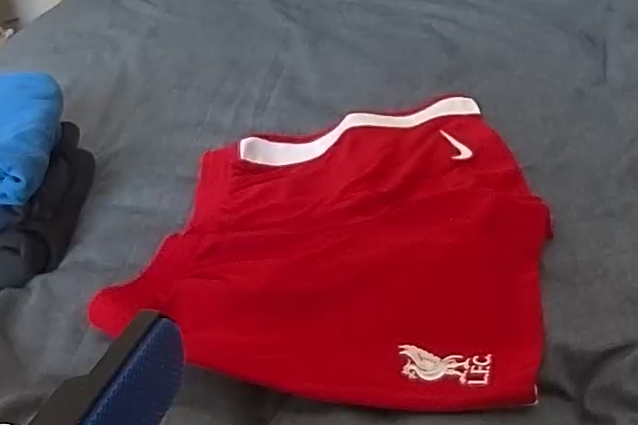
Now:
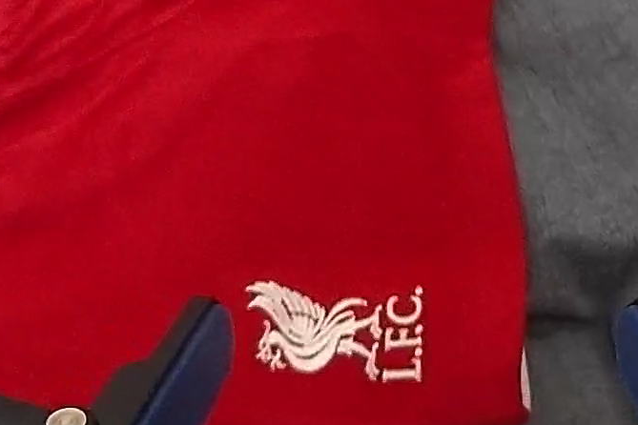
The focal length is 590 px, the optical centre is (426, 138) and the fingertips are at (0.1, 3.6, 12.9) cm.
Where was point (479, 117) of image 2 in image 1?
[527, 294]
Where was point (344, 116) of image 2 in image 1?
[461, 281]
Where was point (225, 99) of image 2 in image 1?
[397, 263]
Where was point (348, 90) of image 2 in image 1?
[464, 270]
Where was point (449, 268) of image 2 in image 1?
[505, 348]
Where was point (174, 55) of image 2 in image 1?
[363, 240]
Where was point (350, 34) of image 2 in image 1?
[469, 245]
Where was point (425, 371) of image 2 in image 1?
[489, 382]
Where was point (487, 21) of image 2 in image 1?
[538, 254]
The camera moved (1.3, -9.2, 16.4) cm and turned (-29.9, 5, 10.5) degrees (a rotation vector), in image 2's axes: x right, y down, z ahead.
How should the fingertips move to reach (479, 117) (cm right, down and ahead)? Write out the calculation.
In image 1: (527, 294)
Lens distortion: small
With the camera's turn undone = (527, 294) rotated by (29.9, -5, -10.5) degrees = (472, -36)
Shift in y = -36 − 117 = -153 px
Pixels from centre = -36 − 138 = -174 px
Depth = (focal length × move down − pixels from centre × move ahead) / shift = (590 × (-9.2) − (-174) × 16.4) / (-153) = (-5428 − (-2853.6)) / (-153) = -2574.4 / (-153) = 16.8 cm
Right of the camera = (x − centre x) × depth / focal length = (479 − 426) × 16.8 / 590 = 1.5 cm
Down from the camera = (y − centre y) × depth / focal length = (117 − 138) × 16.8 / 590 = -0.6 cm
From the fingertips = (right, down, depth) − fingertips = (1.5, -0.6, 16.8) − (0.1, 3.6, 12.9) = (1.4, -4.2, 3.9) cm
Would closing now pinch that exact spot? no
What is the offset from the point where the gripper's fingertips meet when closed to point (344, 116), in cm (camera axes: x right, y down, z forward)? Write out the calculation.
In image 1: (461, 281)
Lens distortion: small
With the camera's turn undone = (461, 281) rotated by (29.9, -5, -10.5) degrees = (405, -37)
Shift in y = -37 − 116 = -153 px
Pixels from centre = -37 − 138 = -175 px
Depth = (focal length × move down − pixels from centre × move ahead) / shift = (590 × (-9.2) − (-175) × 16.4) / (-153) = (-5428 − (-2870)) / (-153) = -2558 / (-153) = 16.7 cm
Right of the camera = (x − centre x) × depth / focal length = (344 − 426) × 16.7 / 590 = -2.3 cm
Down from the camera = (y − centre y) × depth / focal length = (116 − 138) × 16.7 / 590 = -0.6 cm
From the fingertips = (right, down, depth) − fingertips = (-2.3, -0.6, 16.7) − (0.1, 3.6, 12.9) = (-2.4, -4.2, 3.8) cm
Would closing now pinch that exact spot? no
